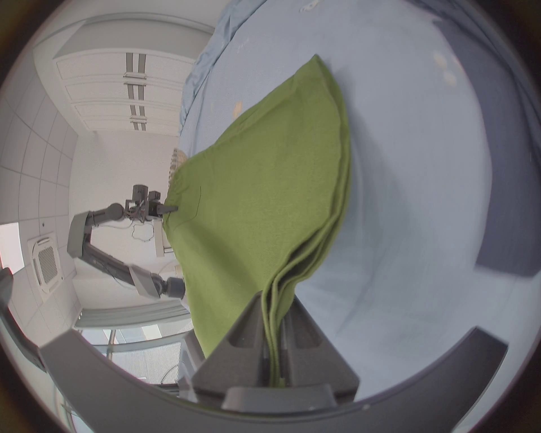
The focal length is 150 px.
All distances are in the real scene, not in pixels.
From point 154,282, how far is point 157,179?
9.484 ft

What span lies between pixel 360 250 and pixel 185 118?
1.318 meters

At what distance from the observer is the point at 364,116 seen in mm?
82

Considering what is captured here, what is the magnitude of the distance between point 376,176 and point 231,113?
0.287 m

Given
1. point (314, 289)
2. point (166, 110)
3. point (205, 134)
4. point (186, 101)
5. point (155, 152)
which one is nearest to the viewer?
point (314, 289)

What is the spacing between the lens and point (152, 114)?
131.2 centimetres

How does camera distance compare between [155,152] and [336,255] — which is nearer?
[336,255]

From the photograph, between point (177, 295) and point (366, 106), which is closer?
point (366, 106)

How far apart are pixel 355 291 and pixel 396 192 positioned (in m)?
0.075

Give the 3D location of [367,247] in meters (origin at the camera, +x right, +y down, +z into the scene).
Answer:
(0.067, 0.020, 0.088)

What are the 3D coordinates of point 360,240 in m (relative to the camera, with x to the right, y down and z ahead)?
(0.063, 0.016, 0.092)

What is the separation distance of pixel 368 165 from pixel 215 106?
438 mm

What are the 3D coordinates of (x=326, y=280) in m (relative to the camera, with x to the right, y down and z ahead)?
(0.047, 0.052, 0.111)

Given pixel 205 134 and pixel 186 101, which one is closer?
pixel 205 134

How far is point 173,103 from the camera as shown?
123.1 cm

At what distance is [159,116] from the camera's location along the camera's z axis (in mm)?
1392

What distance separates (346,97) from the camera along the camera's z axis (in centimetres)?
9.0

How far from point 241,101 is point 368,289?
0.317 meters

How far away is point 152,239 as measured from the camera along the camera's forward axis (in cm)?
278.4

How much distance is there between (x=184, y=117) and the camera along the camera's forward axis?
0.878 m

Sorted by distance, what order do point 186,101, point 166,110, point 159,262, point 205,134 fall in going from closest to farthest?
point 205,134 → point 186,101 → point 166,110 → point 159,262

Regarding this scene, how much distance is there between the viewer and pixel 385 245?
3.09 inches

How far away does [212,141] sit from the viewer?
324mm
